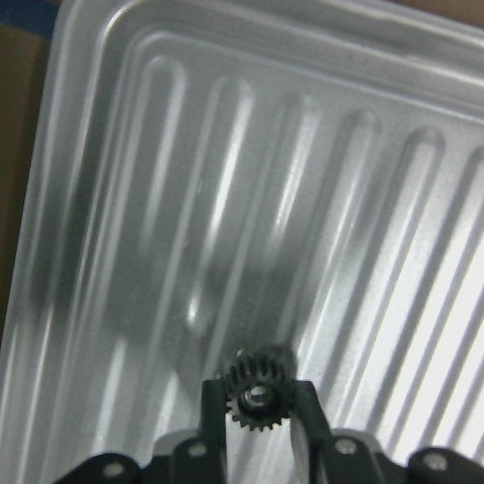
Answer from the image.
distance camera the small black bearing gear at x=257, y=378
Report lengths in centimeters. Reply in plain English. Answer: From the lens, the small black bearing gear at x=257, y=378 is about 14.7 centimetres away.
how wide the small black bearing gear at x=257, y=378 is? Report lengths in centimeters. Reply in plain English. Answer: To fit around the small black bearing gear at x=257, y=378, the fingers should spread 2.1 centimetres.
